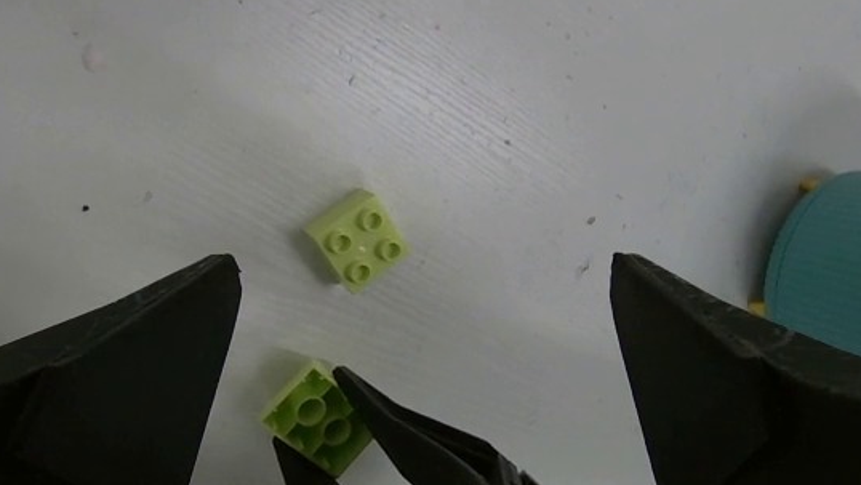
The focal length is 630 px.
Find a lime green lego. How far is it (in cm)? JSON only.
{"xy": [356, 234], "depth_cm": 26.2}
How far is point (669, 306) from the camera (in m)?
0.112
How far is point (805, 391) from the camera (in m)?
0.070
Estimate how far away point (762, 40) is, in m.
0.381
